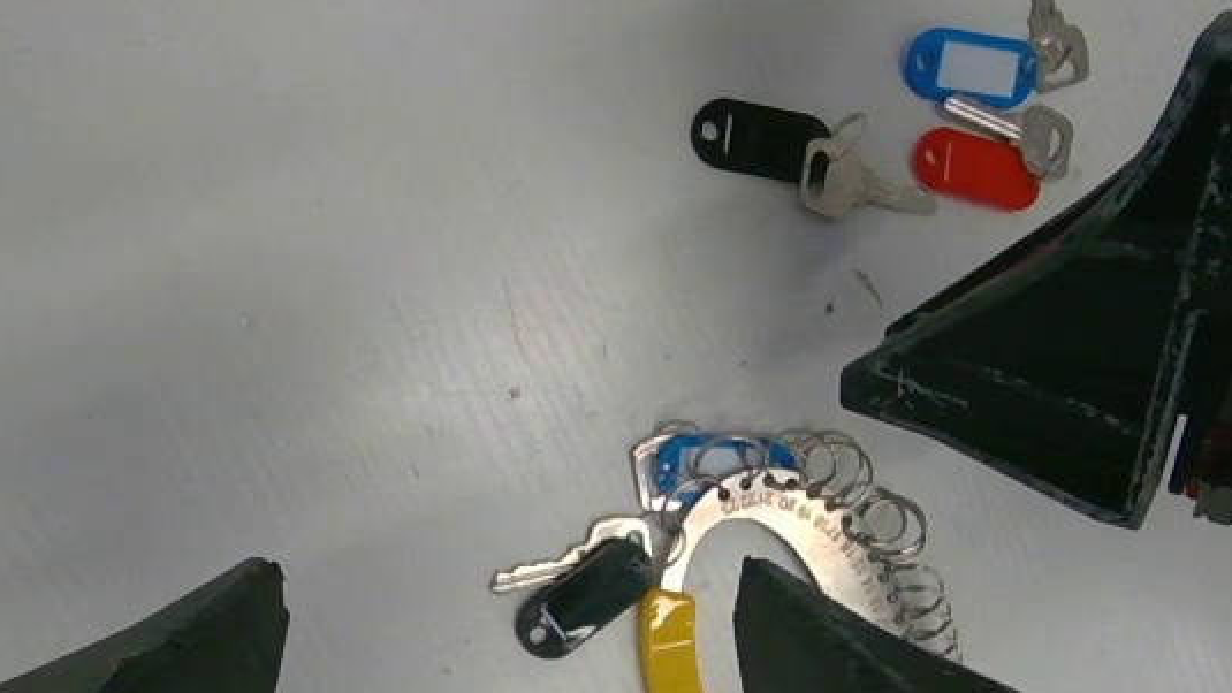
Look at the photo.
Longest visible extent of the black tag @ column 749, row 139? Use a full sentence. The real-world length of the black tag @ column 749, row 139 comes to approximately 3.8 cm.
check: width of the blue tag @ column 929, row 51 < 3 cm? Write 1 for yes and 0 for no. 1
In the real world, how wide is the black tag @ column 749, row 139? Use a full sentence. The width of the black tag @ column 749, row 139 is 2.2 cm.
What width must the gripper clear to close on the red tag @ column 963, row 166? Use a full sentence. A grasp on the red tag @ column 963, row 166 requires a jaw opening of about 2.2 cm.
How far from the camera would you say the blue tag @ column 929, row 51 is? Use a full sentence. The camera is separated from the blue tag @ column 929, row 51 by 29.7 cm.
